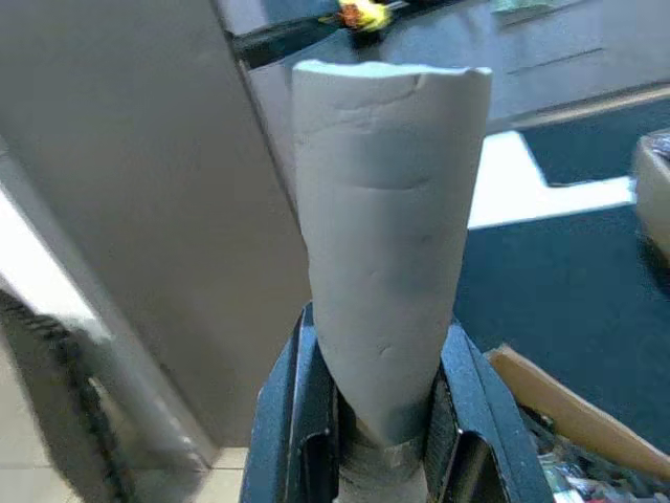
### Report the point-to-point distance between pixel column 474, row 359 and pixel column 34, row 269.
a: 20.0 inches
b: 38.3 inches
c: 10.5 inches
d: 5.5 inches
b

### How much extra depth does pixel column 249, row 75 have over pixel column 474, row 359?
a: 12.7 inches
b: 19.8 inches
b

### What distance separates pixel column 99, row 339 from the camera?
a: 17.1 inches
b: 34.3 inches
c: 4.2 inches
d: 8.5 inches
b

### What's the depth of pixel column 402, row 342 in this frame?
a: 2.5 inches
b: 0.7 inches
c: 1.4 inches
a

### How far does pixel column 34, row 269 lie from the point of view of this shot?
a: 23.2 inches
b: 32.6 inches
b

